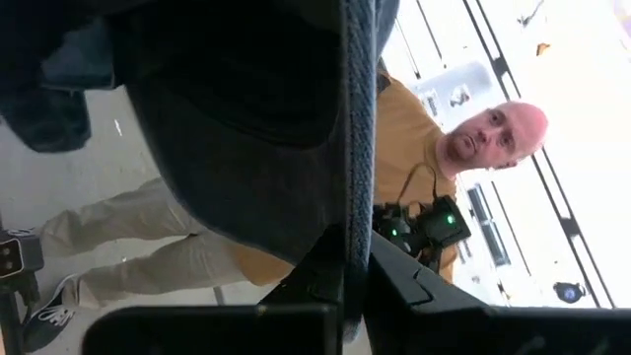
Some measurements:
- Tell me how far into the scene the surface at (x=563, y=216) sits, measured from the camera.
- 7.4 ft
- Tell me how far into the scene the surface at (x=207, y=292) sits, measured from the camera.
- 6.9 ft
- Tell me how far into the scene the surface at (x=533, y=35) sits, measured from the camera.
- 7.3 ft
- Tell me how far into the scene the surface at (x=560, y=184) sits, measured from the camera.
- 7.3 ft
